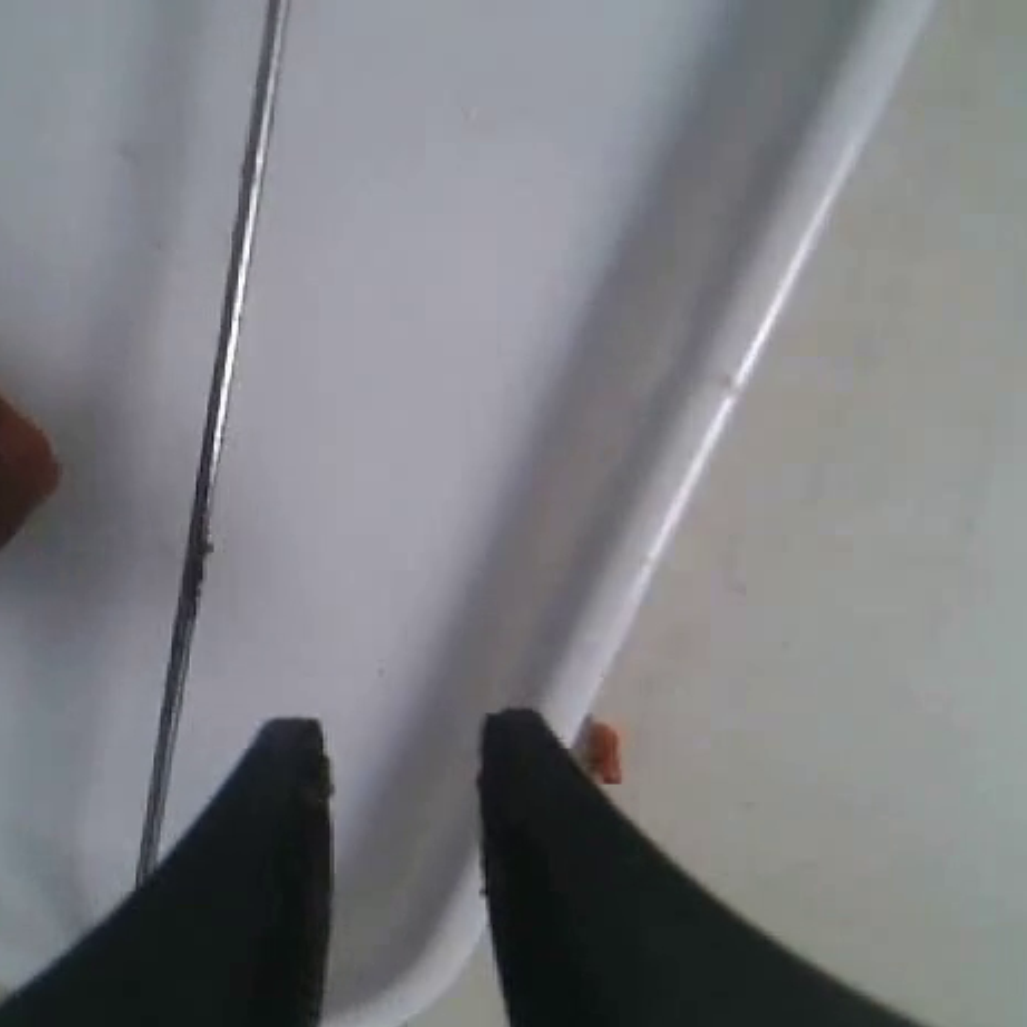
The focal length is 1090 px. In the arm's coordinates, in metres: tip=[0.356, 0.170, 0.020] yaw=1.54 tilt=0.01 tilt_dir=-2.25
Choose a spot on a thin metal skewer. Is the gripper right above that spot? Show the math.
Thin metal skewer: at (263, 90)
Where the gripper would land: (396, 648)
Offset right in the image ≈ -0.018 m
Offset up in the image ≈ 0.071 m
Image right, in the arm's axes = (cos(yaw), sin(yaw)) = (cos(1.54), sin(1.54)) = (0.031, 1.000)
Image up, in the arm's axes = (-sin(yaw), cos(yaw)) = (-1.000, 0.031)
Move = offset right × image right + offset up × image up = -0.018 × (0.031, 1.000) + 0.071 × (-1.000, 0.031) = (-0.072, -0.016) m
Target = tip + move = (0.356, 0.170) + (-0.072, -0.016) = (0.284, 0.154) m
Distance to move = √((-0.072)² + (-0.016)²) = 0.074 m
Lined up (within 0.02 m)? 0.074 ≥ 0.02, so no
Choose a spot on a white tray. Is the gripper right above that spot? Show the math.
White tray: at (546, 212)
Where the gripper would land: (396, 648)
Offset right in the image ≈ 0.017 m
Offset up in the image ≈ 0.059 m
Image right, in the arm's axes = (cos(yaw), sin(yaw)) = (cos(1.54), sin(1.54)) = (0.031, 1.000)
Image up, in the arm's axes = (-sin(yaw), cos(yaw)) = (-1.000, 0.031)
Move = offset right × image right + offset up × image up = 0.017 × (0.031, 1.000) + 0.059 × (-1.000, 0.031) = (-0.058, 0.019) m
Target = tip + move = (0.356, 0.170) + (-0.058, 0.019) = (0.298, 0.189) m
Distance to move = √((-0.058)² + 0.019²) = 0.061 m
Lined up (within 0.02 m)? 0.061 ≥ 0.02, so no
